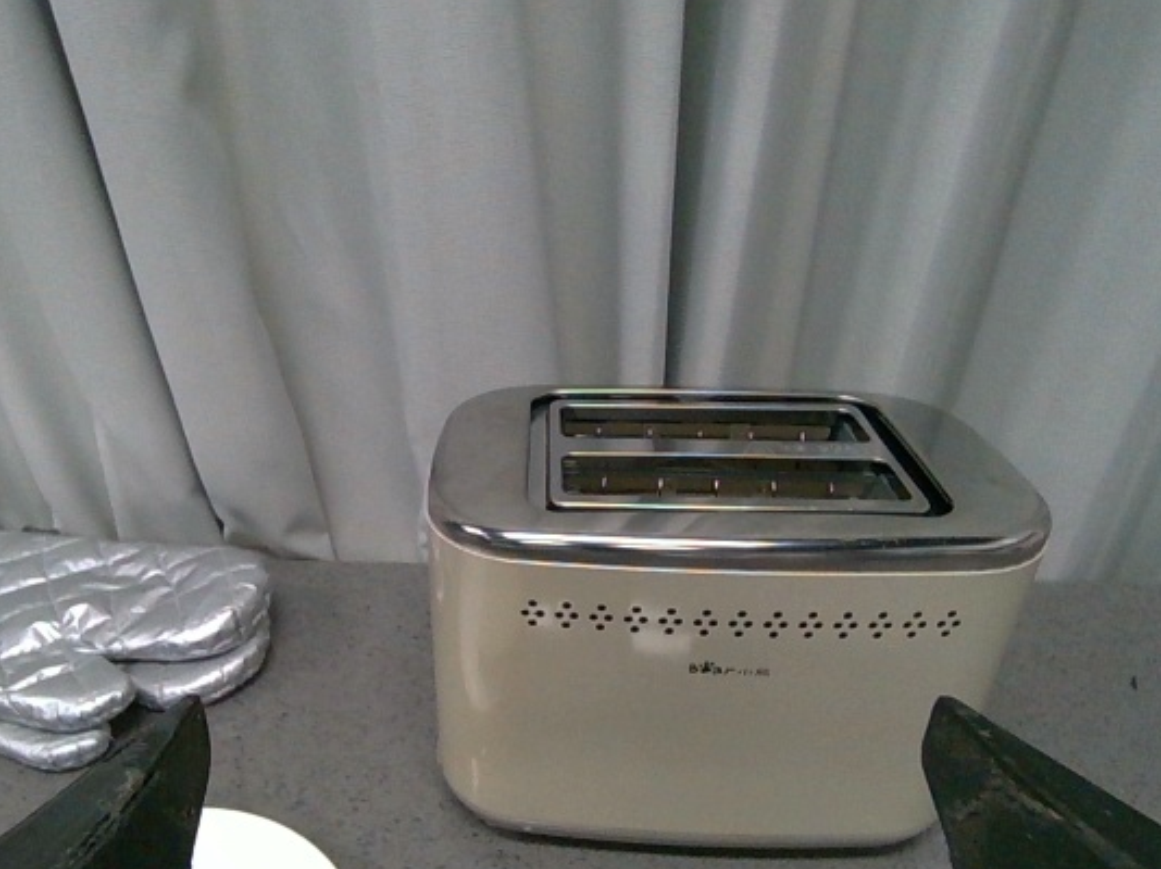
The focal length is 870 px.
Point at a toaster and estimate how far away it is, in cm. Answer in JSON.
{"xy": [740, 754], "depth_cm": 36.3}
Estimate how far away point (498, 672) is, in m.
0.355
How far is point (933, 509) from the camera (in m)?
0.334
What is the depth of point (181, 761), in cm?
9.0
